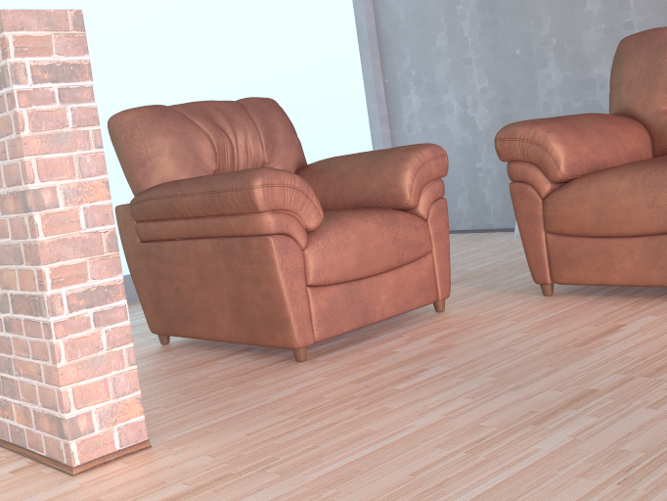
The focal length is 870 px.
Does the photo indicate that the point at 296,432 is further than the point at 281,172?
No

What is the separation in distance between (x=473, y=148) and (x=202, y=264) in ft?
9.79

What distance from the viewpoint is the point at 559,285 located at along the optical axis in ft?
11.4

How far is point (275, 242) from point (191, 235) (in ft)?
1.31

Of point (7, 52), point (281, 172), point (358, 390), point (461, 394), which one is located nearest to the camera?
point (7, 52)

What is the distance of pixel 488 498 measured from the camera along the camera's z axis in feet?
5.17

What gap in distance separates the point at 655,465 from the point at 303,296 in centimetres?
131

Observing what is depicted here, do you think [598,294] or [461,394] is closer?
[461,394]

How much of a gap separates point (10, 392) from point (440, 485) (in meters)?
1.14

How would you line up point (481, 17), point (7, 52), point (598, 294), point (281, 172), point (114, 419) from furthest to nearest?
point (481, 17), point (598, 294), point (281, 172), point (114, 419), point (7, 52)

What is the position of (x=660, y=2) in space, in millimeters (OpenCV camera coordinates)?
(1676, -1274, 4505)

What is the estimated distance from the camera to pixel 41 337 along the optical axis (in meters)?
1.97

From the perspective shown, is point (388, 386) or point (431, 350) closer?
point (388, 386)

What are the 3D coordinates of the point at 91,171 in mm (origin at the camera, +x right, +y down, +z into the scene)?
(-566, -184, 1993)

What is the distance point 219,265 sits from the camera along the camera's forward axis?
2854 millimetres

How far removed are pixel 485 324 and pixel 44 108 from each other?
1.66 m

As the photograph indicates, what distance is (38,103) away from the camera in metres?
1.90

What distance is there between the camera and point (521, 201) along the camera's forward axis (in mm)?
3250

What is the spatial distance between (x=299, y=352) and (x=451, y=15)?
3344mm

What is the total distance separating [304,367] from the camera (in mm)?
2686

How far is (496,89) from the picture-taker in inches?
209

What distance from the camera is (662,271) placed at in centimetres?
292

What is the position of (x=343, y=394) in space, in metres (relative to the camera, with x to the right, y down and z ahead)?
(0.03, 0.38, 2.33)
